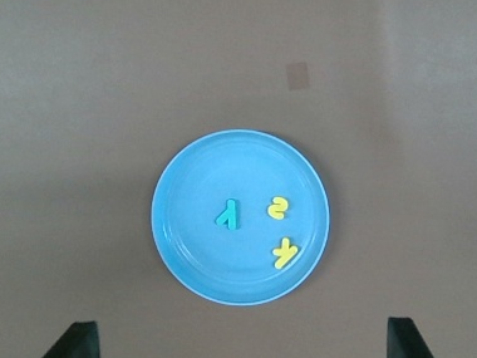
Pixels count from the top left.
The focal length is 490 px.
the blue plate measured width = 19.8 centimeters
